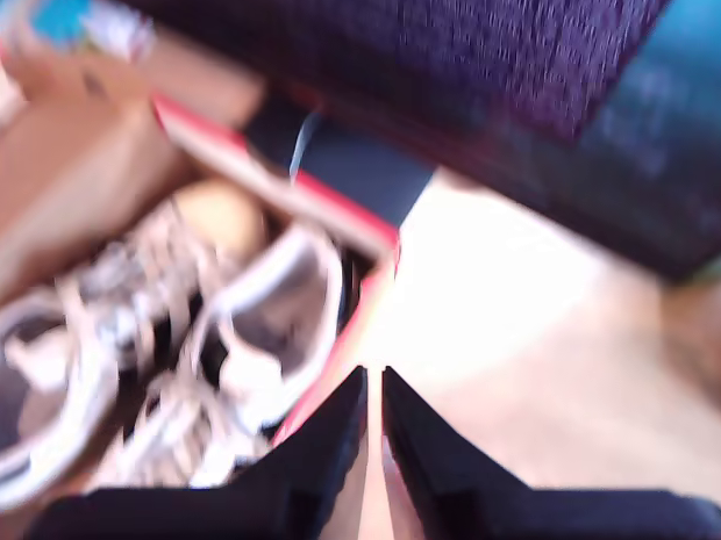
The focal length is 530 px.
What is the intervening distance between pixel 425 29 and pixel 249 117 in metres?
0.26

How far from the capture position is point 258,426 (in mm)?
314

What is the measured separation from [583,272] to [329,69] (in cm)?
27.5

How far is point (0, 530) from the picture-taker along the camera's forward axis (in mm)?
373

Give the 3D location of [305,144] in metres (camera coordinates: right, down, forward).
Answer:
(-0.051, -0.117, 0.492)

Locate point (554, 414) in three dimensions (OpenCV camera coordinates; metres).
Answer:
(0.151, 0.112, 0.413)

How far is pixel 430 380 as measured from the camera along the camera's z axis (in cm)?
42.1

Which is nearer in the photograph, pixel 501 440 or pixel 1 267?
pixel 1 267

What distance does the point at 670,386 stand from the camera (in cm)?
42.2

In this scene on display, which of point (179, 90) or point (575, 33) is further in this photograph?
point (179, 90)

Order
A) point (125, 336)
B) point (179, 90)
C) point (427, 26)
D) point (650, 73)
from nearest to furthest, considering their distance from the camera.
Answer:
point (650, 73), point (427, 26), point (125, 336), point (179, 90)

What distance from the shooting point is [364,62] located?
1.068ft

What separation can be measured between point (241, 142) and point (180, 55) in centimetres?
23.8

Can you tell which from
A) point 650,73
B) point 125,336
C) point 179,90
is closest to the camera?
point 650,73

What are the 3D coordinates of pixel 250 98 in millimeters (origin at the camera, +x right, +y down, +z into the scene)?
(-107, -168, 516)

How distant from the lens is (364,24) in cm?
30.3

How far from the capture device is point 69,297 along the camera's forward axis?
32.0 cm

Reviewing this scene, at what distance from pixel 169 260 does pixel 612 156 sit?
28.9 cm

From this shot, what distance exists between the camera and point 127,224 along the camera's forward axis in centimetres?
41.2

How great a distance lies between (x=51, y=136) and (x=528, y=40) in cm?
33.5

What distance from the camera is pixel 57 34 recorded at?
0.50 m

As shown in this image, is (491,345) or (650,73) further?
(491,345)

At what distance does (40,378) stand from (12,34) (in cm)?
36.2
